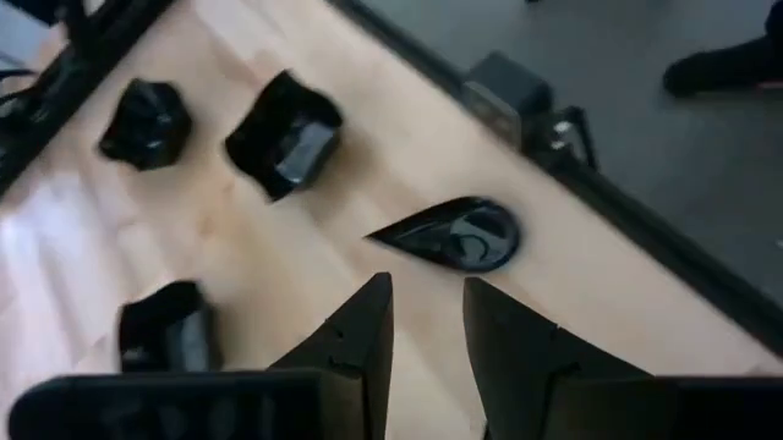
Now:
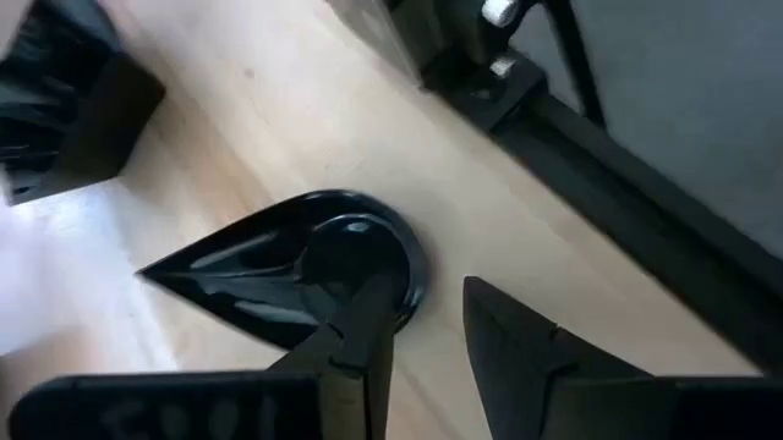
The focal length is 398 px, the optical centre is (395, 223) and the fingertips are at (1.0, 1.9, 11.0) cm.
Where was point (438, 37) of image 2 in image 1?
[528, 129]
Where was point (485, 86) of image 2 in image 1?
[544, 150]
